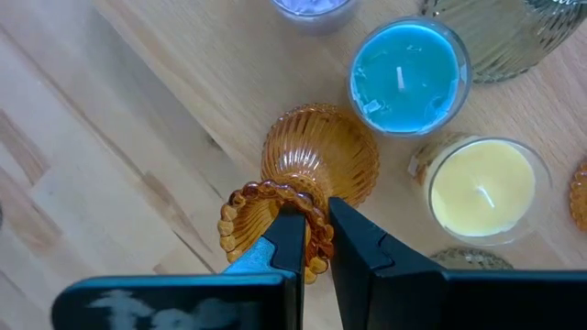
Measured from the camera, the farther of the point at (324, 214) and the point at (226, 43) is the point at (226, 43).
